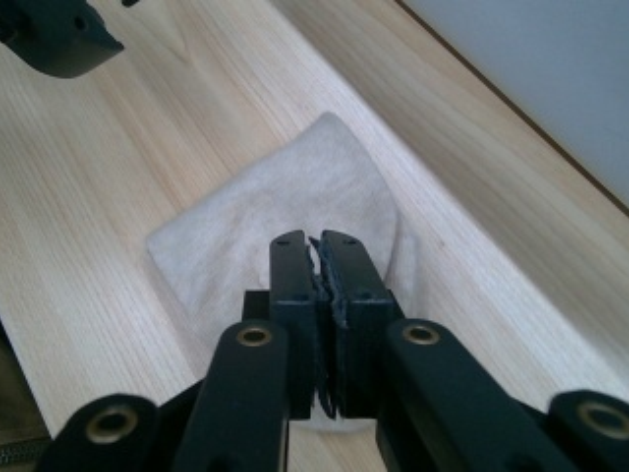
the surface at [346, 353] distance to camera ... 6.4 cm
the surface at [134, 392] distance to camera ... 15.0 cm
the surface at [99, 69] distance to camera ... 19.4 cm
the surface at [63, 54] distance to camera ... 9.5 cm
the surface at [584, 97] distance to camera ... 14.8 cm
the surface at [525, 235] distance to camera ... 16.7 cm
